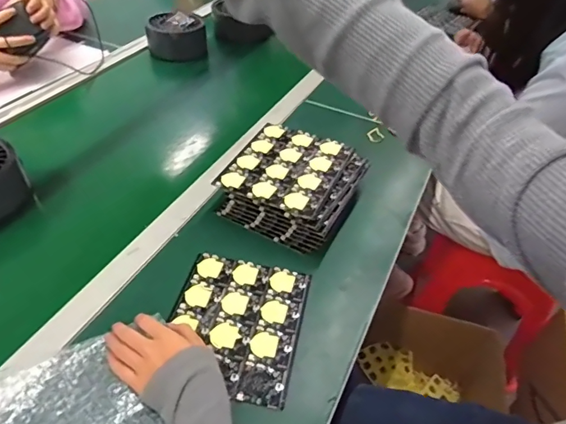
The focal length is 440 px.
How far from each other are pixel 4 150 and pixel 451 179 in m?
0.65

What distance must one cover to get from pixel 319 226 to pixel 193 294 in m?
0.19

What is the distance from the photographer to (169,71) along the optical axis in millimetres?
1119

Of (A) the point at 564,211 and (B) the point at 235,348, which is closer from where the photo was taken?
(A) the point at 564,211

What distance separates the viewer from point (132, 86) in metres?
1.11

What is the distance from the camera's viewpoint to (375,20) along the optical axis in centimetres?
28.8

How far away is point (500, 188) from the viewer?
252 mm

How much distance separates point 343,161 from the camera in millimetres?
688

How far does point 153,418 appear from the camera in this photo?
0.46m

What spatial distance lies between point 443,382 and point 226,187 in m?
0.92

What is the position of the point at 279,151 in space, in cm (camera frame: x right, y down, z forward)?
(-0.5, -9.6, 69.9)

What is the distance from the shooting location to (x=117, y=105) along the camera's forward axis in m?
1.12

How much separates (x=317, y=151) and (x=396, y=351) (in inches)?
30.96

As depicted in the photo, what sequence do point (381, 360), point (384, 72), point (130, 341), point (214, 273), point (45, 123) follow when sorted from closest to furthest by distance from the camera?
1. point (384, 72)
2. point (130, 341)
3. point (214, 273)
4. point (45, 123)
5. point (381, 360)

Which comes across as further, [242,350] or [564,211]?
[242,350]

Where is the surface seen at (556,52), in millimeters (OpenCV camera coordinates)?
(450, -263, 713)

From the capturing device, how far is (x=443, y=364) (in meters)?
1.23

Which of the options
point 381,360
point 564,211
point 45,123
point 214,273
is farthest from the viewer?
point 381,360

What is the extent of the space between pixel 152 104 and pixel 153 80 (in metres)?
0.06

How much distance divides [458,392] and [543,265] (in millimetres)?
1145

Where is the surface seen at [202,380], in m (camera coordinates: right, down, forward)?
(-0.080, 0.168, 0.440)

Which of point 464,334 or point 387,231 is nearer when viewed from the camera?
point 387,231

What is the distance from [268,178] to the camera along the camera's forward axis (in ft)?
2.13
